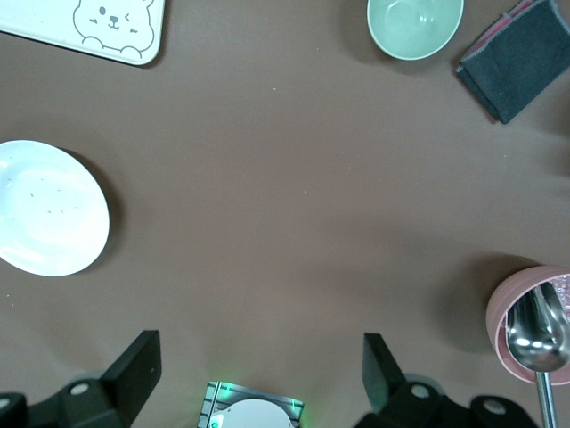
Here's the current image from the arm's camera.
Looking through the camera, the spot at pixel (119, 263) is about 60.7 cm away.
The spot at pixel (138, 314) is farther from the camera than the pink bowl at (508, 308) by 12.5 cm.
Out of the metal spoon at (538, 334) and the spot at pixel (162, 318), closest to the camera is the metal spoon at (538, 334).
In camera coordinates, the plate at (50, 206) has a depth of 57.0 cm.
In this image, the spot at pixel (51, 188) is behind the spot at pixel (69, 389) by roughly 45.5 cm.
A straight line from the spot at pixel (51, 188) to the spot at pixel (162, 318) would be 29.3 cm long.
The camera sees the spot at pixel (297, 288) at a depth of 61.2 cm.
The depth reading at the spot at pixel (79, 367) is 67.7 cm.
